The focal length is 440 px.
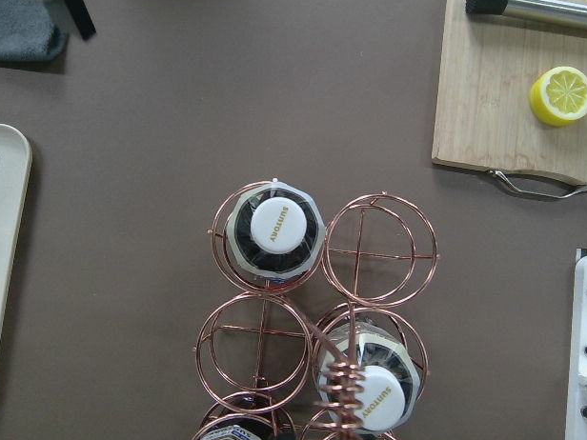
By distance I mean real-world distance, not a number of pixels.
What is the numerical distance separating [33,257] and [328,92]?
0.35m

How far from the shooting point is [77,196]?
1.485ft

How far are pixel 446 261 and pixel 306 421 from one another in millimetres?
215

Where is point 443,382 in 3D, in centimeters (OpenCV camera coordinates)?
(15.1, 16.4, 44.5)

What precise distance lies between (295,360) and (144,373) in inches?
5.86

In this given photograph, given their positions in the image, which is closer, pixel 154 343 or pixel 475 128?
pixel 154 343

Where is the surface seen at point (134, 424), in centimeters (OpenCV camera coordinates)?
(-15.3, 19.7, 42.6)

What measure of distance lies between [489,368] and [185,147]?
38.7 cm

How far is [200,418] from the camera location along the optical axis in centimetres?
43.0

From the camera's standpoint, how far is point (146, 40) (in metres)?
0.48

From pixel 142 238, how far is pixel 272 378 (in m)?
0.19

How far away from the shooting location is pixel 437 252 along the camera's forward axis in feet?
1.52

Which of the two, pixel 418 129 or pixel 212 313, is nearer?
pixel 212 313

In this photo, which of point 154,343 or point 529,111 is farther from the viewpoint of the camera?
point 529,111

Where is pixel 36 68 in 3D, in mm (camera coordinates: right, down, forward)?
(-271, -161, 469)

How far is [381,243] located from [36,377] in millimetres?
365

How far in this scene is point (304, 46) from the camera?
0.49m

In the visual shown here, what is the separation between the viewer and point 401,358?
1.002 ft

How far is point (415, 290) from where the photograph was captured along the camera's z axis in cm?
45.6

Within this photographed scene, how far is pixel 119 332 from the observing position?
0.44m

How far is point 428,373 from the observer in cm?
43.7
